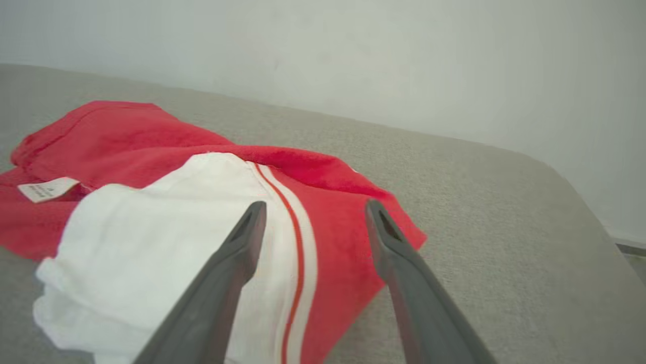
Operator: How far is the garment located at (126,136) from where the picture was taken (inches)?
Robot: 8.9
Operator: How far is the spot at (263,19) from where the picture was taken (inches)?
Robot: 17.3
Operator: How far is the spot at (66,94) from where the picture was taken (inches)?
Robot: 12.7
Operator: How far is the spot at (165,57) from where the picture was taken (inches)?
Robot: 20.1
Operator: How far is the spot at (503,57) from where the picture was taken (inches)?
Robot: 16.7
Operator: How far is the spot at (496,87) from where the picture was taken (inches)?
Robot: 18.1
